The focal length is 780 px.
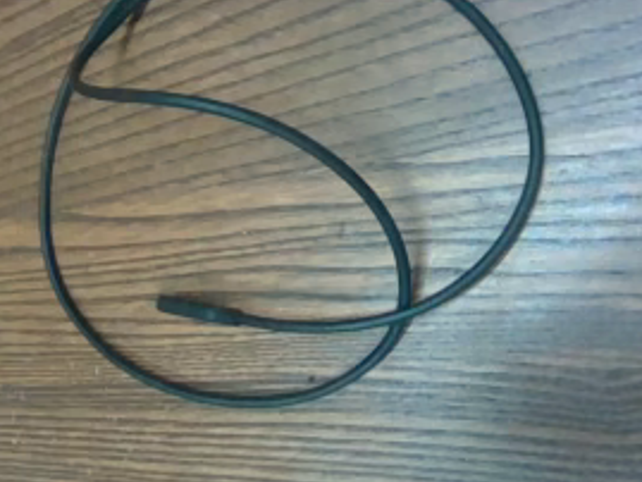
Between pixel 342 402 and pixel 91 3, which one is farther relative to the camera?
pixel 91 3

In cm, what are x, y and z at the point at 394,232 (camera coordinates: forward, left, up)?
(26.9, -2.4, 0.3)

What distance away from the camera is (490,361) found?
26.1 cm

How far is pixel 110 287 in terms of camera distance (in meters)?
0.31

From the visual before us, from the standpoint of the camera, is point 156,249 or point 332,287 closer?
point 332,287

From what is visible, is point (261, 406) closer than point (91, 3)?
Yes

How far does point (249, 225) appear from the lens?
0.29m

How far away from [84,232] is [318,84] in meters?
0.11

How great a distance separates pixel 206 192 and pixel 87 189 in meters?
0.06

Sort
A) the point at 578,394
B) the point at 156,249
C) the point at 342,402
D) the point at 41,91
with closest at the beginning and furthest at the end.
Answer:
the point at 578,394
the point at 342,402
the point at 156,249
the point at 41,91

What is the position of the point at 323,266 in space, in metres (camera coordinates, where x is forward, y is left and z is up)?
(0.280, 0.000, -0.009)

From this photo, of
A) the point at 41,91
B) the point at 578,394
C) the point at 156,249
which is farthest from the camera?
the point at 41,91

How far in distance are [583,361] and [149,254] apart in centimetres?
16.0

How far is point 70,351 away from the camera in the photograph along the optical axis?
31.5 cm

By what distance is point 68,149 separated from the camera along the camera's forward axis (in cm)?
31.8

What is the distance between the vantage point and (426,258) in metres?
0.27

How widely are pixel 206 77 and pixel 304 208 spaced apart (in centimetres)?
6.5

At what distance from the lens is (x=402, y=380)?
0.885ft

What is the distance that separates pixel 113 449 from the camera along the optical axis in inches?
12.05

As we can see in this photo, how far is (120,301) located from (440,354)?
0.13 meters

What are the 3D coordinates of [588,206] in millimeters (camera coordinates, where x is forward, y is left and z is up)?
(253, -80, 10)

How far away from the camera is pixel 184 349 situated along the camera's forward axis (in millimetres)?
297

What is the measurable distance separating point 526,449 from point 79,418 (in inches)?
6.86
